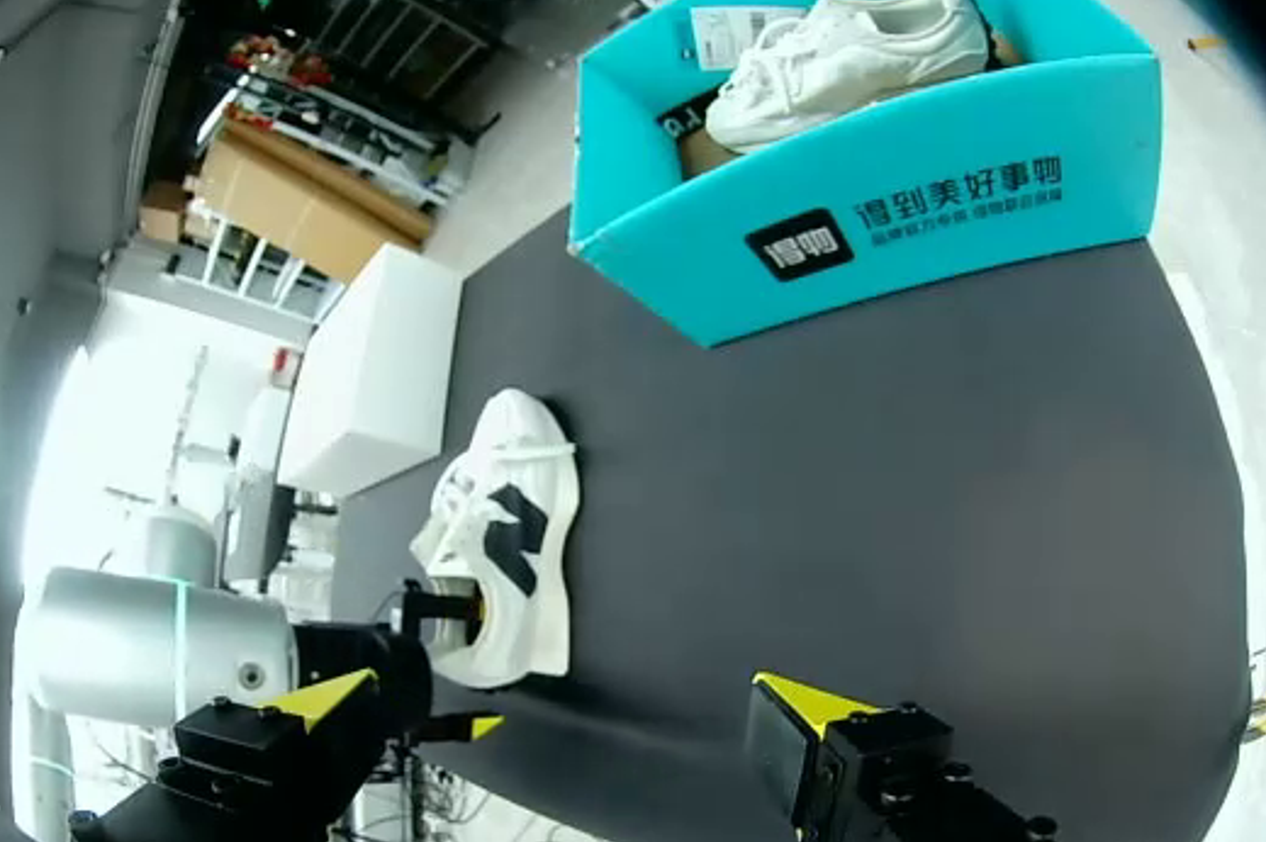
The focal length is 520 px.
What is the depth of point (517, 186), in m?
2.366
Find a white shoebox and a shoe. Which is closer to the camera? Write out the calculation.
White shoebox: at (366, 412), depth: about 60.8 cm
Shoe: at (507, 497), depth: about 45.1 cm
Depths: 45.1 < 60.8
Closer: shoe
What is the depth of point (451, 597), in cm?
42.1
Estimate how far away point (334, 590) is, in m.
0.898
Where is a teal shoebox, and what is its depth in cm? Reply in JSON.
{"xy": [848, 193], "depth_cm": 21.2}
